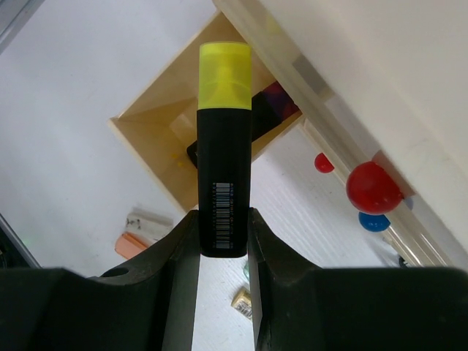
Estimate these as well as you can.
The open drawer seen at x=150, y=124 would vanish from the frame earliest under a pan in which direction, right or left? right
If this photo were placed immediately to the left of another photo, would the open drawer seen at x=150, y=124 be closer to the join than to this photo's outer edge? no
